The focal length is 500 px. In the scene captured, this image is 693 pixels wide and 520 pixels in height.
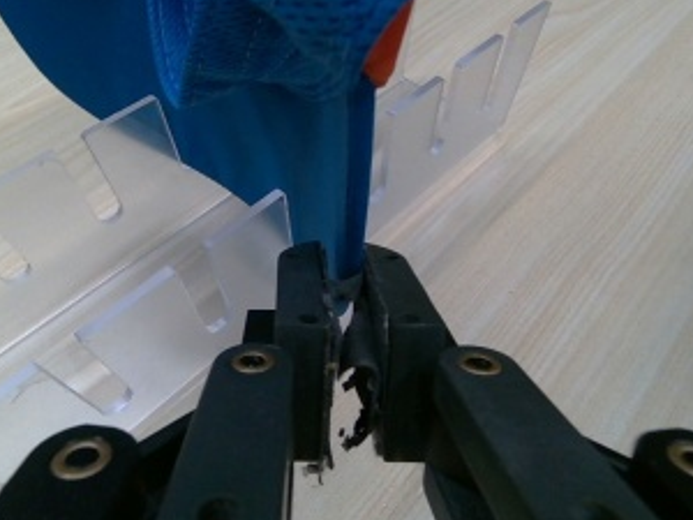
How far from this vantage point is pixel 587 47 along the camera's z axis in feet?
1.046

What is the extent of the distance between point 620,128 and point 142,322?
25.8 centimetres

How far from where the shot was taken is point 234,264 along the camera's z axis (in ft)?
0.472

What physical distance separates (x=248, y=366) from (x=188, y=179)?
0.480ft

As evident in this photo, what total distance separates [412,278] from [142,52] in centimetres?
12.6

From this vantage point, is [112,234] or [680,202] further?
[680,202]

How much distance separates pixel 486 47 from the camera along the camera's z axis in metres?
0.195

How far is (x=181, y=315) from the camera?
0.137 meters

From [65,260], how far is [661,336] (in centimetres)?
22.3

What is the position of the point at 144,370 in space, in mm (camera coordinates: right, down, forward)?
(-58, 32, 139)

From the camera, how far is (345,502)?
15.6 cm

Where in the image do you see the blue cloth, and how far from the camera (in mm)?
(331, 176), 97 mm

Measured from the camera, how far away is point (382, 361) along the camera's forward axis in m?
0.083

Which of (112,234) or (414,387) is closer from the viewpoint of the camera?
(414,387)

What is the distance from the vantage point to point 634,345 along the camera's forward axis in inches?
7.73

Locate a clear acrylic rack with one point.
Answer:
[38,320]

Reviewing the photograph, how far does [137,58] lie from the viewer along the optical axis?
0.163 meters

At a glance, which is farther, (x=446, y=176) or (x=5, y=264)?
(x=446, y=176)

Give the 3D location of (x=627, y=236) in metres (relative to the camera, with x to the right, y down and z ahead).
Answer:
(0.120, -0.010, 0.229)
